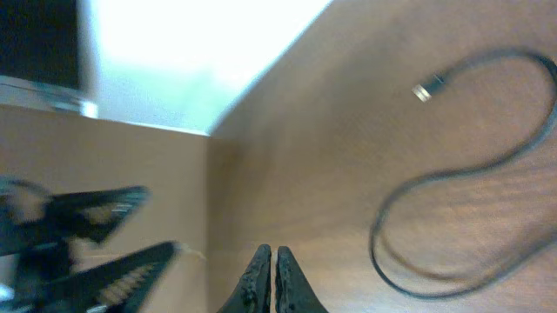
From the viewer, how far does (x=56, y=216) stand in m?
0.247

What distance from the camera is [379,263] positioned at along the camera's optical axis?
36.6 cm

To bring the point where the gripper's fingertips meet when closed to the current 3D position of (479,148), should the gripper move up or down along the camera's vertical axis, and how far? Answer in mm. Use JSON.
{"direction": "up", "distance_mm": 42}

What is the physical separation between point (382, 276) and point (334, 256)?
8.7cm

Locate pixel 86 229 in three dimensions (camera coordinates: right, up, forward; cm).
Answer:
(-18.3, -7.2, 27.0)

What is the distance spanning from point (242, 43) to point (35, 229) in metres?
0.540

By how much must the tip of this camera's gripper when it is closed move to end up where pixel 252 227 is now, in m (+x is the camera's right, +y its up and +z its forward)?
(-0.053, -0.132, 0.559)

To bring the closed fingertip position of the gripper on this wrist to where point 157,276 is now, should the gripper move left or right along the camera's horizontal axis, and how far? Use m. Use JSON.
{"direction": "left", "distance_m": 0.090}

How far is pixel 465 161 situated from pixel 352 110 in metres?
0.179

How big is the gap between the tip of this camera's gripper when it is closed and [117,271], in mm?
150

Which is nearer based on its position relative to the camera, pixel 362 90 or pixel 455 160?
pixel 455 160

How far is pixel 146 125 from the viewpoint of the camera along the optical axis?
955 millimetres

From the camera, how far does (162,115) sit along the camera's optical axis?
90.2cm

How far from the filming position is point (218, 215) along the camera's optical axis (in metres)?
0.834

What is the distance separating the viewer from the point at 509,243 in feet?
0.839

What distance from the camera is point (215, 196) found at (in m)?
0.871

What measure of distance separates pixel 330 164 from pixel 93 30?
1.806 feet

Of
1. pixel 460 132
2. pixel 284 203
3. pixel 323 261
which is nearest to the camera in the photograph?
pixel 460 132

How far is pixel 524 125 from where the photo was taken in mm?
257

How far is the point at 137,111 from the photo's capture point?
873 millimetres

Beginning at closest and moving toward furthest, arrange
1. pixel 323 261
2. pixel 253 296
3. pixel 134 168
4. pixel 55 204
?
pixel 253 296 → pixel 55 204 → pixel 323 261 → pixel 134 168

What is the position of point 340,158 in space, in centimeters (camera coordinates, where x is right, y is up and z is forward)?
(10.2, -0.5, 44.6)

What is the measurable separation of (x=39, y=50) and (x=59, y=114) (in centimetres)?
23.0

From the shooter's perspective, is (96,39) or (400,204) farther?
(96,39)

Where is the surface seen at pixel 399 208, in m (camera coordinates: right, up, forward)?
(0.155, -0.066, 0.351)

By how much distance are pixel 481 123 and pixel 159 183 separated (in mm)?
866

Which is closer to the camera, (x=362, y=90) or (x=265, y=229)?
(x=362, y=90)
